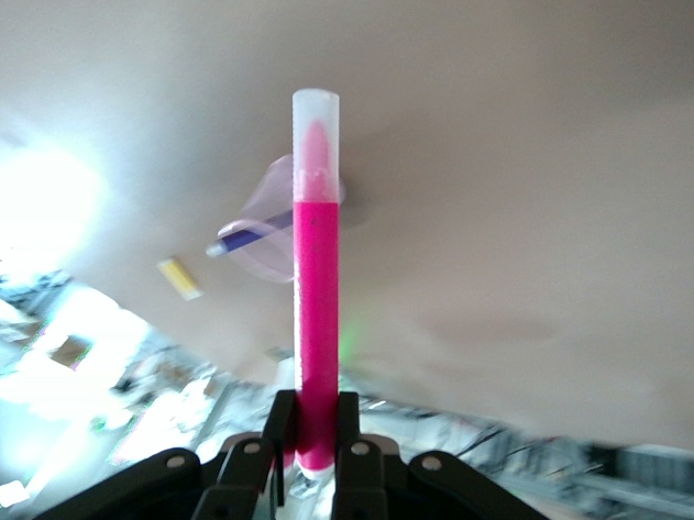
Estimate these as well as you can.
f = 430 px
What is the depth value of pixel 634,135?
a. 466 mm
b. 285 mm
Answer: b. 285 mm
What is the distance between pixel 634,135 and pixel 535,126, measured point to point?
a. 63 mm
b. 17 mm
c. 33 mm
Answer: a. 63 mm
Checking: how far is pixel 673,316 from pixel 343,261?
a. 57 mm
b. 197 mm
c. 366 mm
d. 106 mm
Answer: c. 366 mm
Is distance camera to pixel 588,238 smaller than 700 mm?
a. No
b. Yes
Answer: b. Yes
Which is at a greater distance from the camera, pixel 343,261 or pixel 673,316?
a. pixel 673,316
b. pixel 343,261
Answer: b. pixel 343,261
Estimate the depth separation of pixel 156,64 relative to pixel 408,480.
a. 575 mm
b. 299 mm
Answer: b. 299 mm
Report the depth value at pixel 535,126.
a. 173 mm
b. 309 mm
Answer: b. 309 mm
What's the spatial distance between pixel 156,64 and pixel 408,480?
a. 435 mm
b. 995 mm
c. 658 mm
Answer: a. 435 mm
